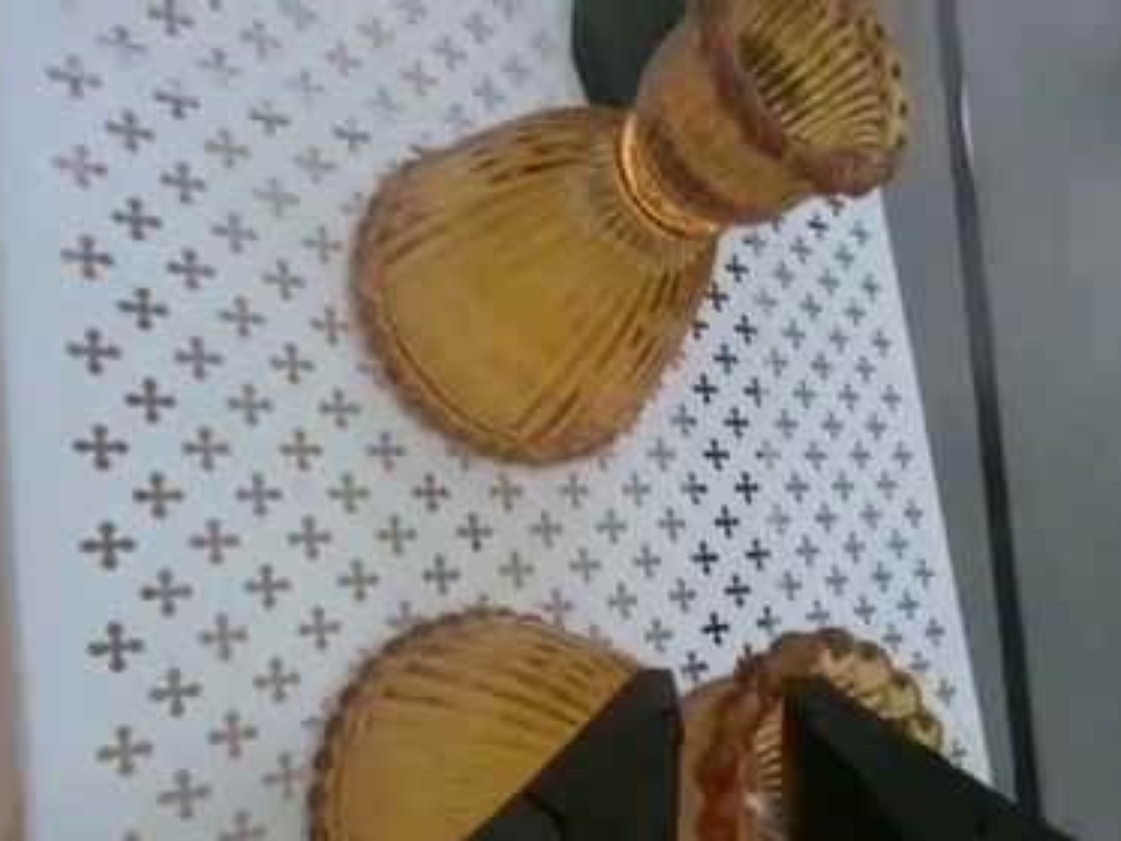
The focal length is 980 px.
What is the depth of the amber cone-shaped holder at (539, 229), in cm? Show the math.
Physical size ≈ 10.2 cm
Opposite edges: (385, 374), (901, 78)
Size in the image = √((901 − 385)² + (374 − 78)²) = 595 px
Distance = focal length × physical size ÷ size in the image = 980 × 10.2 ÷ 595 = 16.8 cm
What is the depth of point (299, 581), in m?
0.168
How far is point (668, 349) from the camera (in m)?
0.184
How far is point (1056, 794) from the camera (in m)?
1.880
